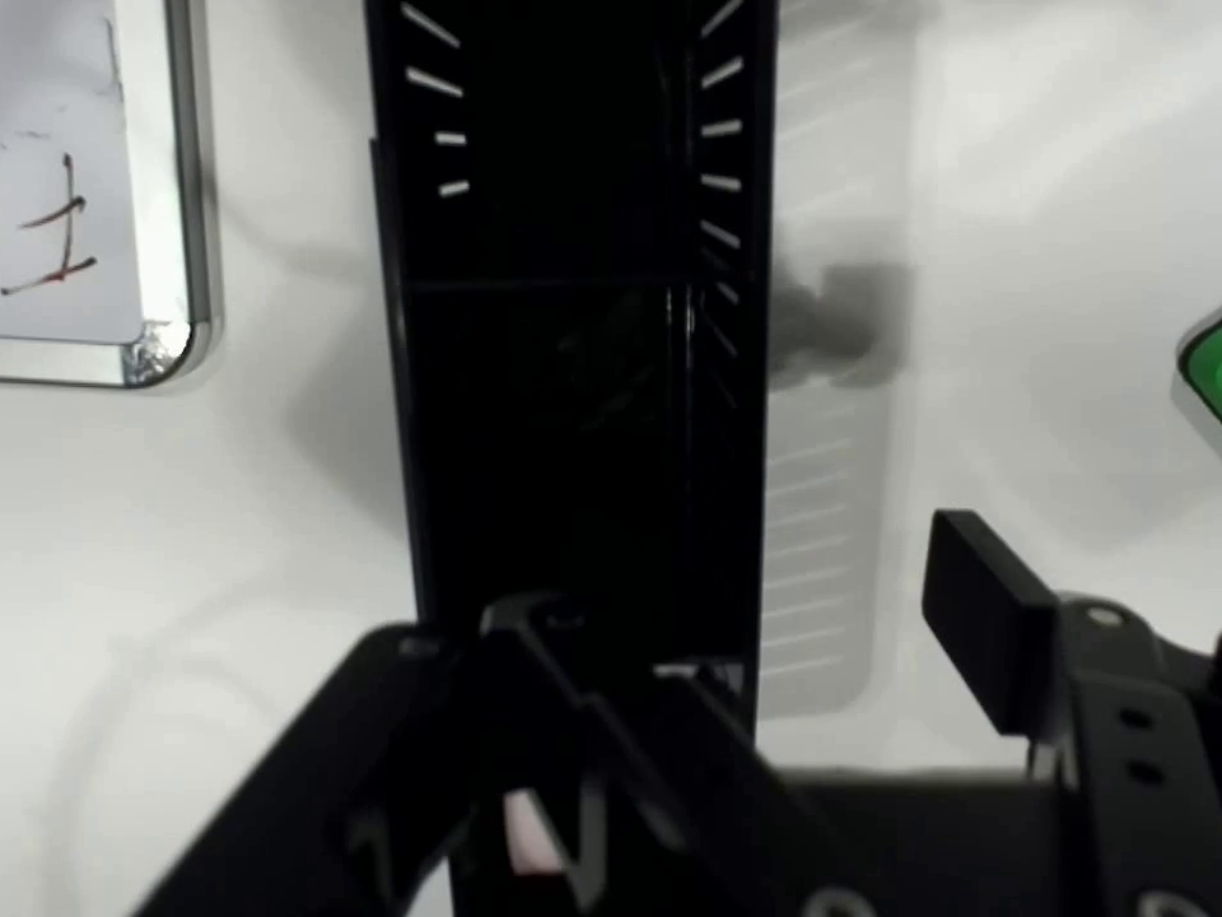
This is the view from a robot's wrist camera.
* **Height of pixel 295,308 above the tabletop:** 0.0 cm.
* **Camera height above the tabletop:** 26.1 cm.
